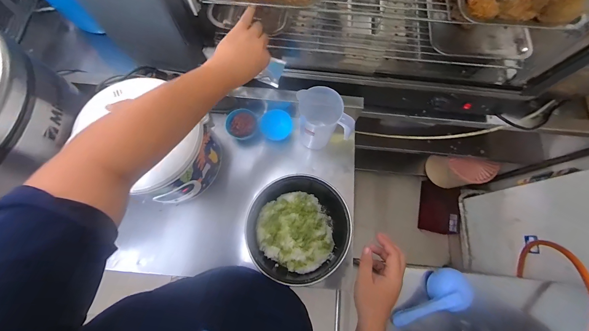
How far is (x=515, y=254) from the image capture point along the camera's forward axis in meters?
1.083

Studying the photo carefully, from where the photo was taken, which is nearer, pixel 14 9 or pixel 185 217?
pixel 185 217

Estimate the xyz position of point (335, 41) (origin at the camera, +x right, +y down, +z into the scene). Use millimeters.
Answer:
(121, -361, 730)

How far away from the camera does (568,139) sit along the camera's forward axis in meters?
1.087

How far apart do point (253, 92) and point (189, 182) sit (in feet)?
1.056

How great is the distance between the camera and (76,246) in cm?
23.9

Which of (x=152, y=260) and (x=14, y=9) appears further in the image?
(x=14, y=9)

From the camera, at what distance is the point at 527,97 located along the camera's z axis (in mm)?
663

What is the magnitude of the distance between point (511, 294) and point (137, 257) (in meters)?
1.049

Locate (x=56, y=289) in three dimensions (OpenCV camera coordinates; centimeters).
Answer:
(-21.9, 11.4, 23.0)

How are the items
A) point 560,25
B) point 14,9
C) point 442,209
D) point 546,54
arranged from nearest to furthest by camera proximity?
point 560,25
point 546,54
point 14,9
point 442,209

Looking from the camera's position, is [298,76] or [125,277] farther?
[298,76]

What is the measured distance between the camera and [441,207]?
5.057 feet

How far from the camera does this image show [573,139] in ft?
3.528

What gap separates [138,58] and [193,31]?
38.9cm

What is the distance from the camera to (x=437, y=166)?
4.921ft

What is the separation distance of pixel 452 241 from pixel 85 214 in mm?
1721

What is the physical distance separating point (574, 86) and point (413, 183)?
0.930 metres

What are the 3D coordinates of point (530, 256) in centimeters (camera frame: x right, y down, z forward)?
(96.0, 37.0, 101.9)

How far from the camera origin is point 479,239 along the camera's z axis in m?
1.304

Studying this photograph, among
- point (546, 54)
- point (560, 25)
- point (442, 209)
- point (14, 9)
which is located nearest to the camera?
point (560, 25)

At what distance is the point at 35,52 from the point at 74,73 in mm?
378

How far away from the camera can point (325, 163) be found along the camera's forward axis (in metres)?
0.751
